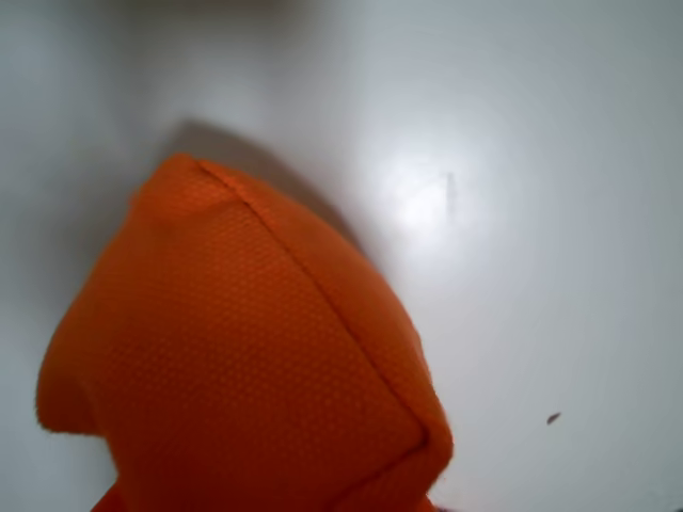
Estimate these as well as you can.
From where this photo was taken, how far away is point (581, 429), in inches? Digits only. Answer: 5.3
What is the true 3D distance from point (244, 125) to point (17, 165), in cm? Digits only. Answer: 5.7
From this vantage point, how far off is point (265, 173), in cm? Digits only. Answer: 8.9
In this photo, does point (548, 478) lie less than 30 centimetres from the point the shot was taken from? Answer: yes
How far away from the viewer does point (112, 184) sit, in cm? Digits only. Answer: 9.0
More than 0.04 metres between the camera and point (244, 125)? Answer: yes
